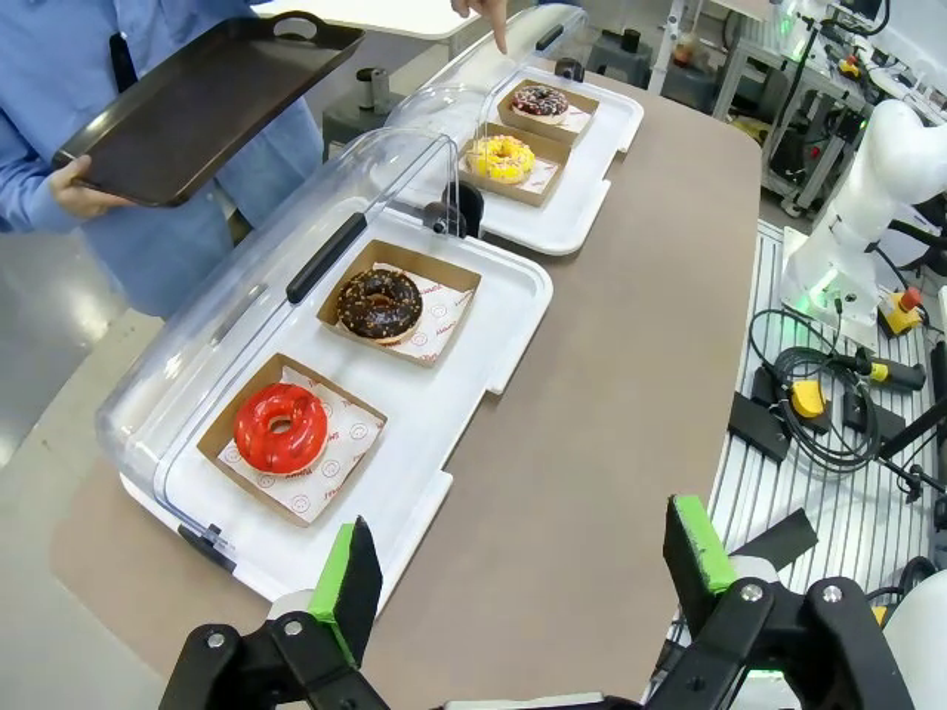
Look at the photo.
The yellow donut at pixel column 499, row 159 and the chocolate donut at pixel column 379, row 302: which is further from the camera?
The more distant is the yellow donut.
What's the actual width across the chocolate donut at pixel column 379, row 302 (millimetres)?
Just about 92 mm.
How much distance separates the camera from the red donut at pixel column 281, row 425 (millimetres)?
It's 501 mm away.
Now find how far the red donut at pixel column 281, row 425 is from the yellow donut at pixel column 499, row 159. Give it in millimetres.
approx 467 mm
